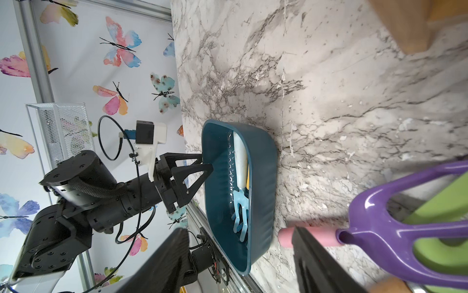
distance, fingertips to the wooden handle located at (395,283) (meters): 0.16
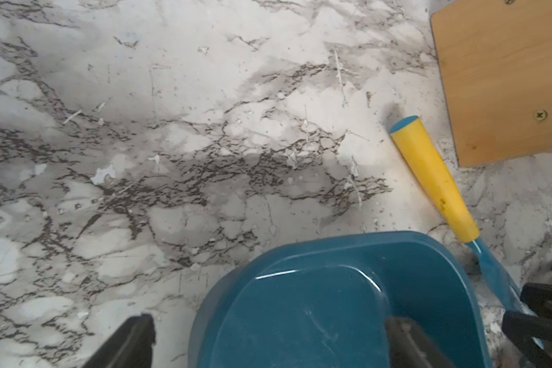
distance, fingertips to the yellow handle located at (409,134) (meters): 0.22
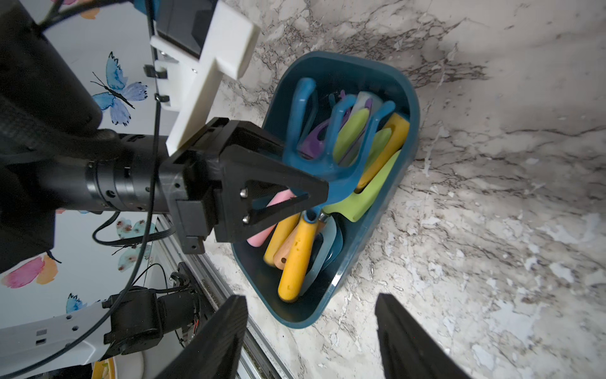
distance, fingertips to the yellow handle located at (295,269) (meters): 0.13
